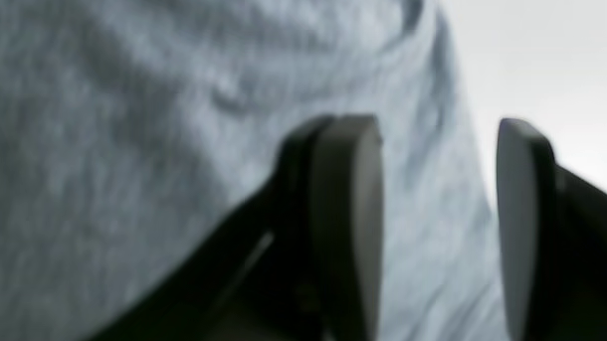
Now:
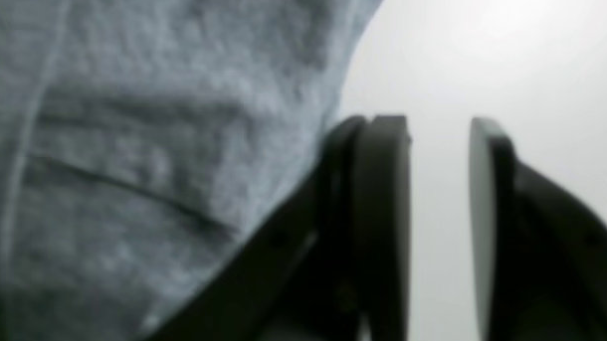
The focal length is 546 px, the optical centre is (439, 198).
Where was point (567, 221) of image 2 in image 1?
on the gripper
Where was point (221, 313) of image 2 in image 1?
on the gripper
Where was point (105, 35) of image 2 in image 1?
out of view
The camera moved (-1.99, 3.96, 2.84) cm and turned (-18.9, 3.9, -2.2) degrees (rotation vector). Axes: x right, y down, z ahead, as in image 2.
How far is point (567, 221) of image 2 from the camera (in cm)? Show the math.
In image 1: it moves with the camera, so can't triangulate
Estimated depth ≈ 8.6 cm
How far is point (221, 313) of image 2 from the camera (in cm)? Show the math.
In image 1: it moves with the camera, so can't triangulate
Estimated depth ≈ 6.8 cm
